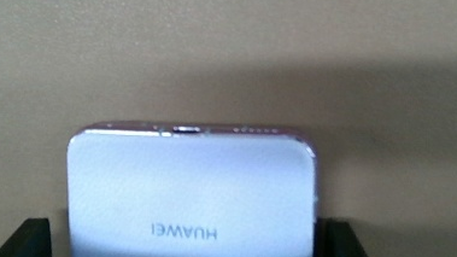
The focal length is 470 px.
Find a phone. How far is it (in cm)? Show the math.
Position in the image: (192, 217)
Opposite edges: (70, 236), (312, 236)
Span in the image = 312 - 70 = 242 px
Actual span: about 7.3 cm
Distance = focal length * actual span / span in the image = 470 * 7.3 / 242 = 14.2 cm
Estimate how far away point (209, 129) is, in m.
0.140
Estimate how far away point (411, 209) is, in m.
0.143
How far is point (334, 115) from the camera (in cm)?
14.7
